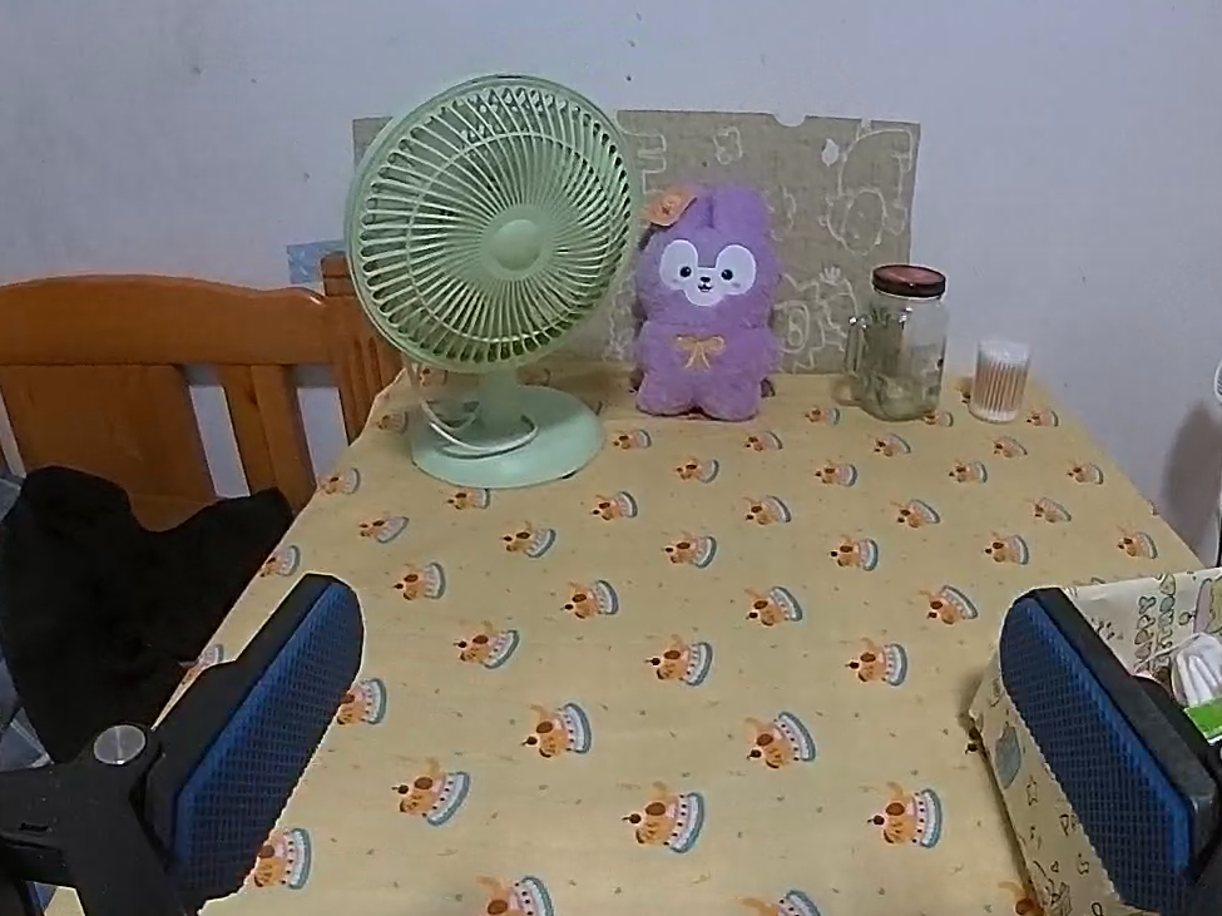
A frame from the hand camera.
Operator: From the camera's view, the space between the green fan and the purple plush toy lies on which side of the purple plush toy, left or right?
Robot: left
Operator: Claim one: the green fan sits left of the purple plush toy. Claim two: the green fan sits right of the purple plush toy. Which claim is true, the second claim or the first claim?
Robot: the first claim
